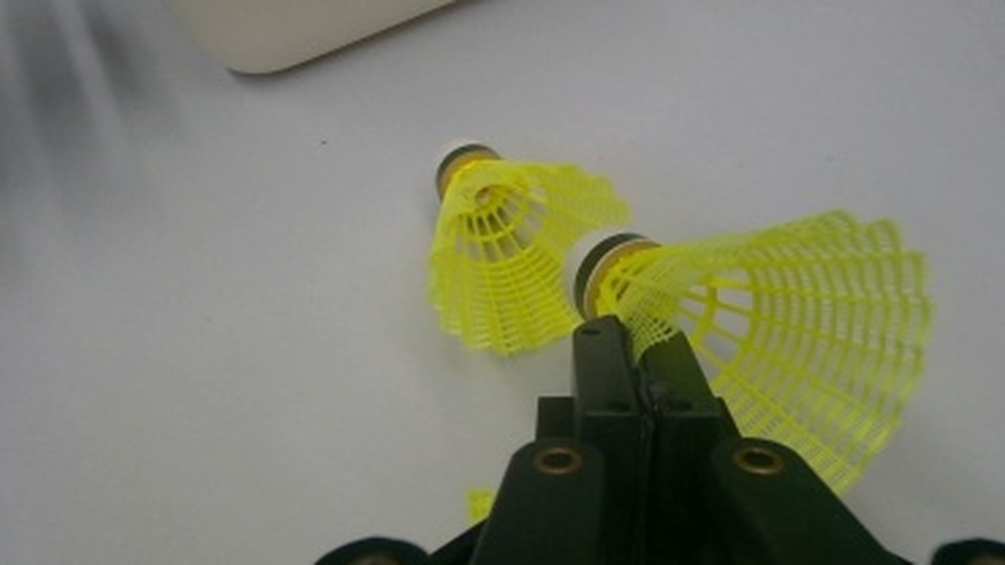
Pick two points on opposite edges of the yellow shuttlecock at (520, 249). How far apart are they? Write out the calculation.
Actual size ≈ 6.4 cm
Opposite edges: (497, 352), (540, 164)
Size in pixels = √((540 - 497)² + (352 - 164)²) = 193 px
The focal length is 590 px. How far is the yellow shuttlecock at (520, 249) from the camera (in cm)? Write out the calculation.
Distance = focal length · actual size / size in pixels = 590 · 6.4 / 193 = 19.6 cm
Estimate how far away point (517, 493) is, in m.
0.068
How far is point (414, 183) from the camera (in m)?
0.235
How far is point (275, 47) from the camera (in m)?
0.256
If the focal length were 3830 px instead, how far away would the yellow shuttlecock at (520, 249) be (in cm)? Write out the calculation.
Distance = focal length · actual size / size in pixels = 3830 · 6.4 / 193 = 127.0 cm
